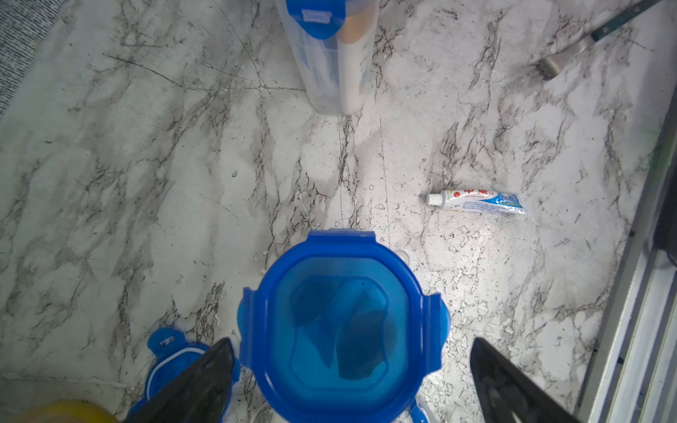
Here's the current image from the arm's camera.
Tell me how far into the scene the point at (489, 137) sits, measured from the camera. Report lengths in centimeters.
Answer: About 26.1 cm.
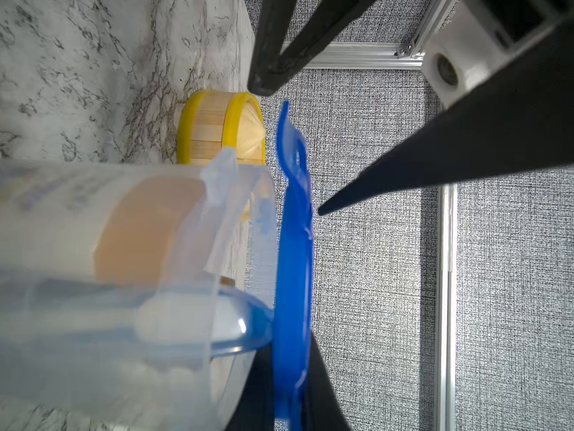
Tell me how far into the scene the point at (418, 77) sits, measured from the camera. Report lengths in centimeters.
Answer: About 64.8 cm.
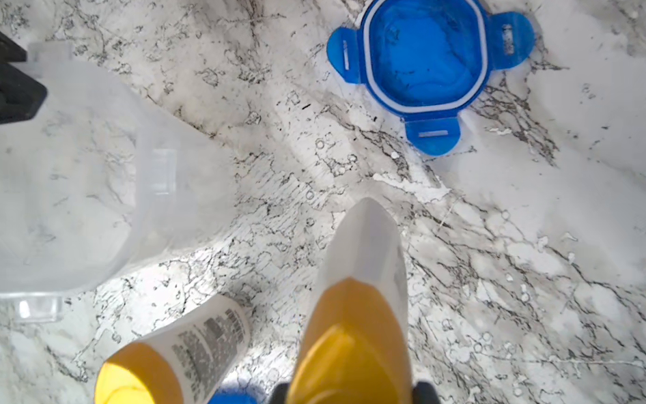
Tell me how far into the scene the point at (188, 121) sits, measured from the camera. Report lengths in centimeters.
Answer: About 30.1 cm.
